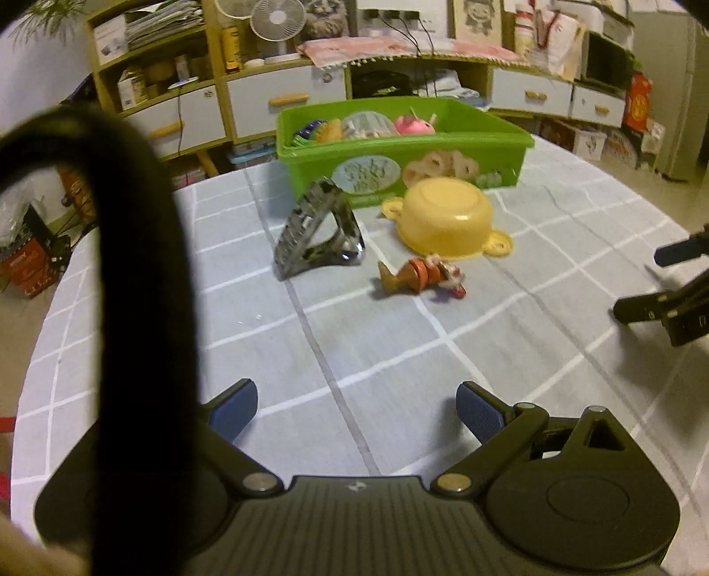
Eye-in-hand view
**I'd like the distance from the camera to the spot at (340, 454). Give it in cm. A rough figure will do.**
14 cm

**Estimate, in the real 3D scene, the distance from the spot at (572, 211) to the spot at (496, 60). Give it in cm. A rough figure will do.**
103 cm

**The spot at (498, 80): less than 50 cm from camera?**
no

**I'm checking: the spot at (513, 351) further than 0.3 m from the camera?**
no

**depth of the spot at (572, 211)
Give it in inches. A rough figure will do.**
11 in

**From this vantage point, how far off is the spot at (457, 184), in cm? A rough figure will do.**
24 cm

